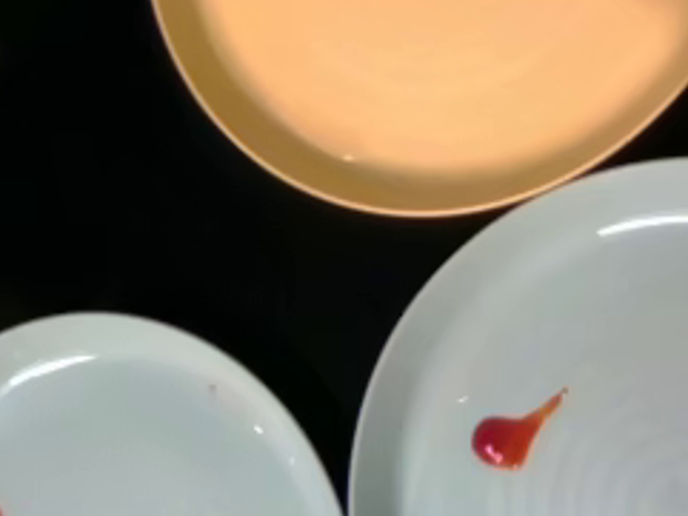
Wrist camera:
<question>What's the distance to the spot at (x=9, y=451) from the camera position?</question>
<answer>0.318 m</answer>
<question>Find the distance between the spot at (x=483, y=372) and the camera.</question>
<answer>0.266 m</answer>
<question>Can you estimate how far the spot at (x=546, y=277) is from the spot at (x=509, y=32)?</question>
<answer>0.072 m</answer>
